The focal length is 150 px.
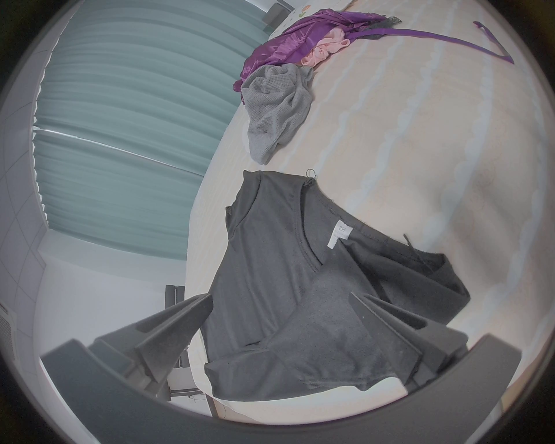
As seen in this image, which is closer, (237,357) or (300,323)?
(300,323)

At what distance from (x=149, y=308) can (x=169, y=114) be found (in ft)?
8.068

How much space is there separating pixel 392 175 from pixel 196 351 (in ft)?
2.752

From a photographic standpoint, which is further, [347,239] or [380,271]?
[347,239]

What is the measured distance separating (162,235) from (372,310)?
98.59 inches

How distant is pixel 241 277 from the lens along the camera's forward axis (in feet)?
0.942

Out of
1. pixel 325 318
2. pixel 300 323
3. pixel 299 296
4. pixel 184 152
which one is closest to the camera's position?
pixel 325 318

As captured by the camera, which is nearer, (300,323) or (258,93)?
(300,323)

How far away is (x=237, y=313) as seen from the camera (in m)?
0.270

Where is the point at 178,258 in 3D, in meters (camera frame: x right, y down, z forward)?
(-1.747, 0.639, 2.316)

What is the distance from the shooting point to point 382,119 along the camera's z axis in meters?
0.131

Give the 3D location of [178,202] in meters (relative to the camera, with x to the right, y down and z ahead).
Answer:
(-1.191, -0.236, 1.604)

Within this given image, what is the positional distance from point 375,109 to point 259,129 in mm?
216

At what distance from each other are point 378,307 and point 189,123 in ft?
5.314

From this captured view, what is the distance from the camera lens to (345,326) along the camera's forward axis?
0.112 m

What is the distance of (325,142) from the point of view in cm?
19.7

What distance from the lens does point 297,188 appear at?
206mm

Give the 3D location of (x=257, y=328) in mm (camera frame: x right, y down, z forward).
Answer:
(-33, 175, 215)

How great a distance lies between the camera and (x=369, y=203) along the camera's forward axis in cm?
13.6

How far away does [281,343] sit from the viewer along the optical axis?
156mm

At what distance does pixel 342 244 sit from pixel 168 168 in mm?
1753

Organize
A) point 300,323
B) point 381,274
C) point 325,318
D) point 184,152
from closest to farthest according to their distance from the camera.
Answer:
point 381,274
point 325,318
point 300,323
point 184,152

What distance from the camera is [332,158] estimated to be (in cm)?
18.2
